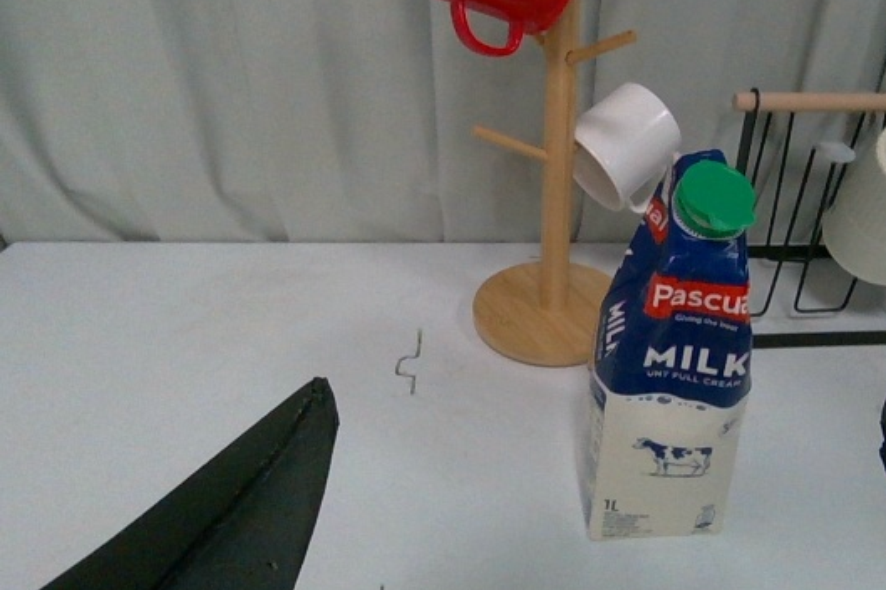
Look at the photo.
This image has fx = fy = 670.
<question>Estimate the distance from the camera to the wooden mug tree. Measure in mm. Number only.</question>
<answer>526</answer>
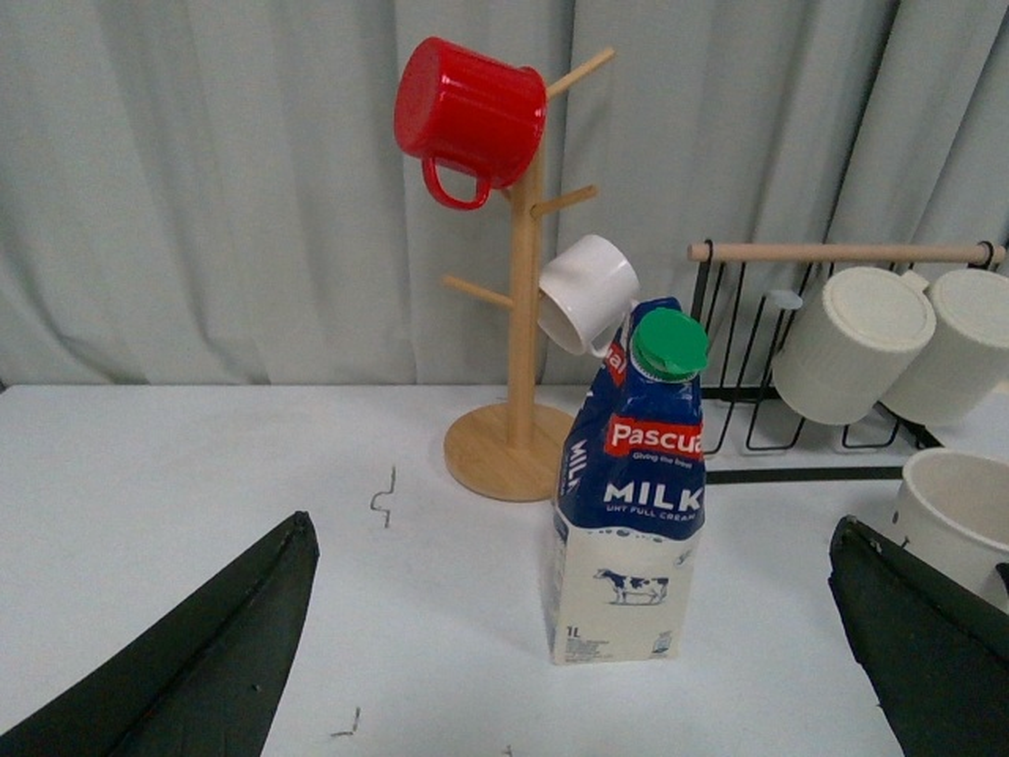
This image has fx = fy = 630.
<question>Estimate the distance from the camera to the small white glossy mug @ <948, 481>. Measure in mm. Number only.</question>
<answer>413</answer>
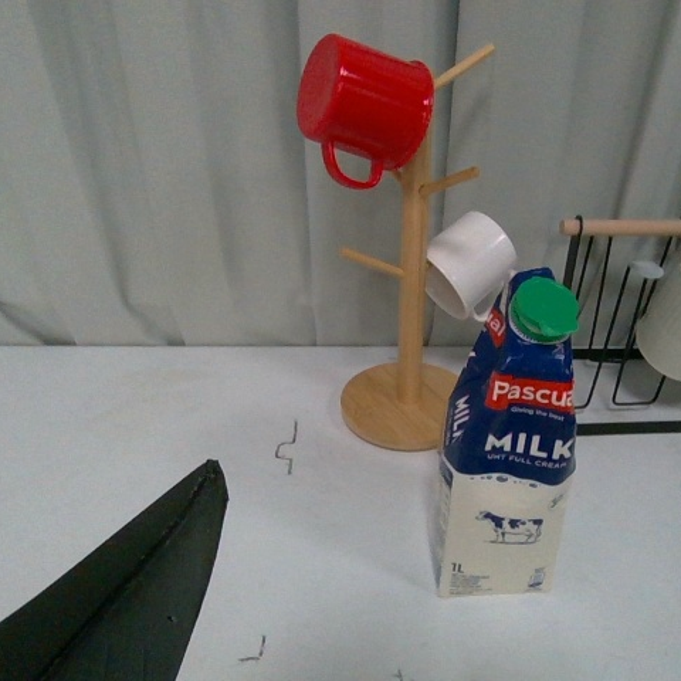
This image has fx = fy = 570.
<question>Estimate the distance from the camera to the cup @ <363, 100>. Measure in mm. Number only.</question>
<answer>350</answer>
